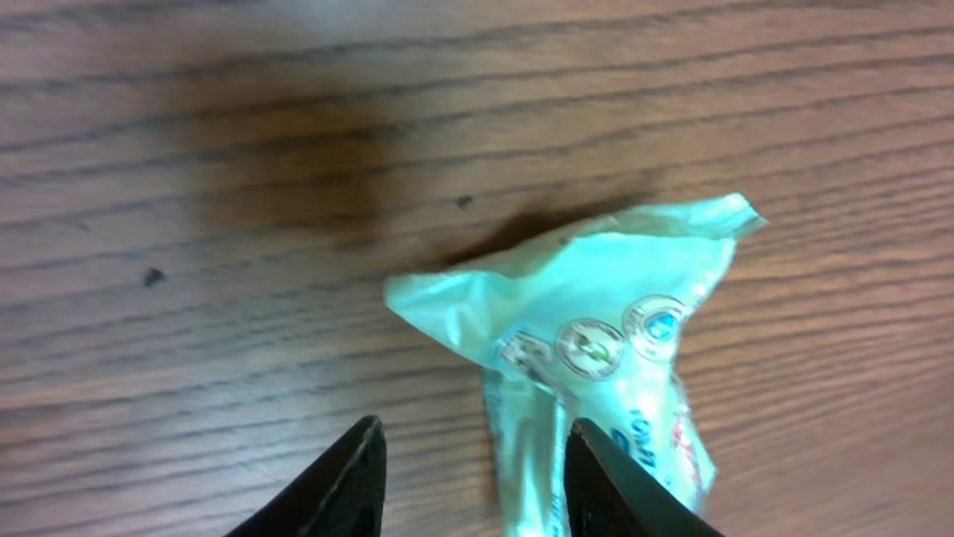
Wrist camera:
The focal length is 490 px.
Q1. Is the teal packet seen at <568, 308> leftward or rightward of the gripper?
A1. Right

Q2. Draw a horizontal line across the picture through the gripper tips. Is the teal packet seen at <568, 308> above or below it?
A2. Above

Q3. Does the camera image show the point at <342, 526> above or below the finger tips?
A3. Below

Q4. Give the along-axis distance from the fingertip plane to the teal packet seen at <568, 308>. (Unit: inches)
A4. About 1.2 inches

